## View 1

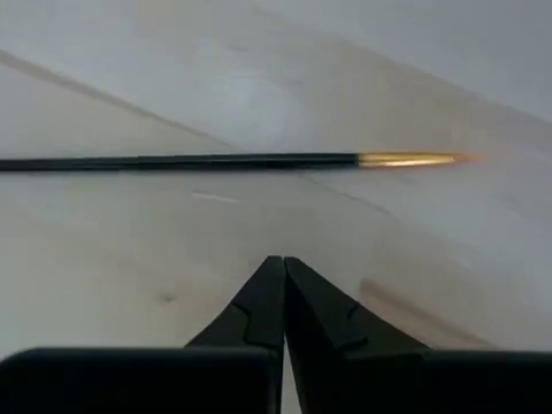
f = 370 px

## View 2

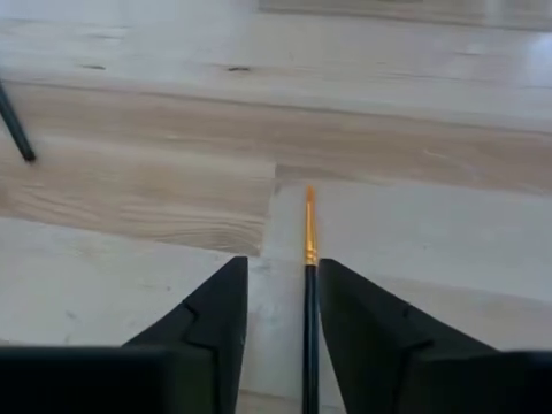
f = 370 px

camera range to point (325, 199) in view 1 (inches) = 3.9
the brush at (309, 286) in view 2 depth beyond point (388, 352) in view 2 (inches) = 2.4
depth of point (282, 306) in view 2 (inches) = 4.9
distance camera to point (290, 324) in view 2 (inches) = 4.7
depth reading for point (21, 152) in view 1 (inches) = 3.7
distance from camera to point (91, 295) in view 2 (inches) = 4.9
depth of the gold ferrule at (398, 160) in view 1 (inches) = 4.0
